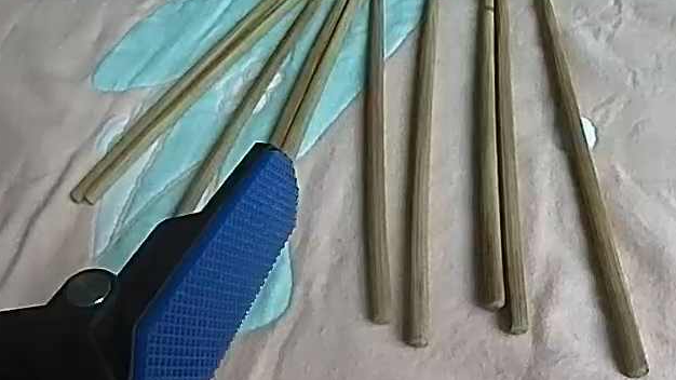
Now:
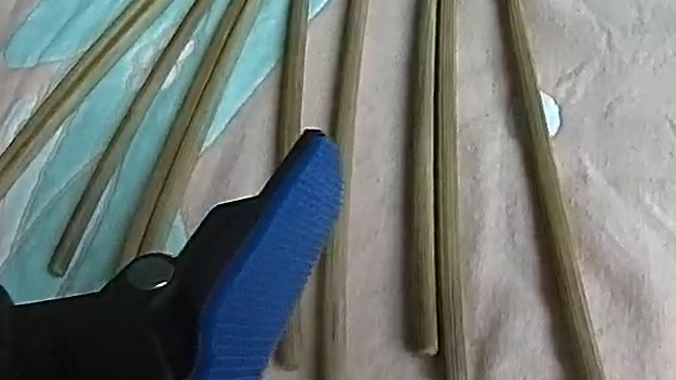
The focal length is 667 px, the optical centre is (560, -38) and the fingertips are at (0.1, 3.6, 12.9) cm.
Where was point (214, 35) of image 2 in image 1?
[301, 69]
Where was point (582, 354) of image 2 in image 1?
[617, 307]
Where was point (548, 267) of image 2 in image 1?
[590, 244]
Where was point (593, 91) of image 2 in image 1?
[622, 116]
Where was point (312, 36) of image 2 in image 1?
[389, 71]
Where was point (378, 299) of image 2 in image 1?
[454, 271]
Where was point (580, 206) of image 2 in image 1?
[613, 200]
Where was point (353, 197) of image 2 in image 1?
[431, 195]
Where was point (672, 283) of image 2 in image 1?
out of view
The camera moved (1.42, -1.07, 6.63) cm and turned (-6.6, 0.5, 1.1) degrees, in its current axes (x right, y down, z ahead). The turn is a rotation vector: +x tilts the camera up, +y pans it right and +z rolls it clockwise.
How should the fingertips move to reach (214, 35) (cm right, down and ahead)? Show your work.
In image 1: (301, 69)
Lens distortion: too large to triangulate
Estimated depth ≈ 26.5 cm
Right of the camera ≈ -15.3 cm
Down from the camera ≈ 3.2 cm
From the fingertips = (right, down, depth) - fingertips = (-15.3, 3.2, 26.5) - (0.1, 3.6, 12.9) = (-15.4, -0.4, 13.6) cm
Would the fingertips close on that exact spot? no
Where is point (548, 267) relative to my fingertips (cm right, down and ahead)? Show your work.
In image 1: (590, 244)
Lens distortion: noticeable, but triangulation still works here
With the camera's turn undone = (590, 244) rotated by (6.6, -0.5, -1.1) degrees = (588, 157)
Shift in y = 157 - 267 = -110 px
Pixels from centre = 157 - (-38) = 195 px
Depth = (focal length * move down - pixels from centre * move ahead) / shift = (667 * (-1.07) - 195 * 6.63) / (-110) = (-713.69 - 1292.85) / (-110) = -2006.54 / (-110) = 18.2 cm
Right of the camera ≈ -0.3 cm
Down from the camera ≈ 9.0 cm
From the fingertips = (right, down, depth) - fingertips = (-0.3, 9.0, 18.2) - (0.1, 3.6, 12.9) = (-0.4, 5.4, 5.3) cm
Would the fingertips close on that exact spot? no
